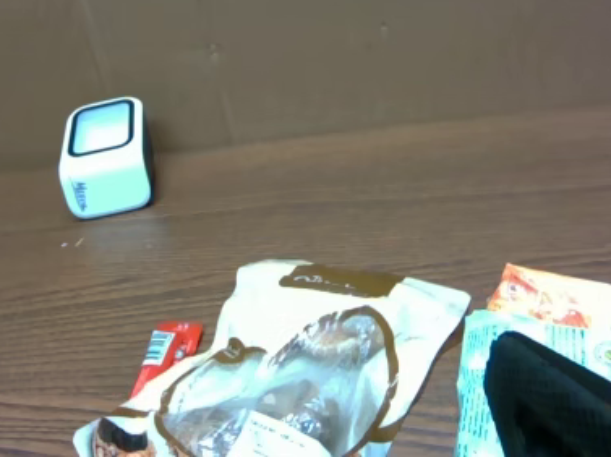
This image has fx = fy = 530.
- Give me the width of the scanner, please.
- ~94 millimetres
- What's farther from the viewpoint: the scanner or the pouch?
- the scanner
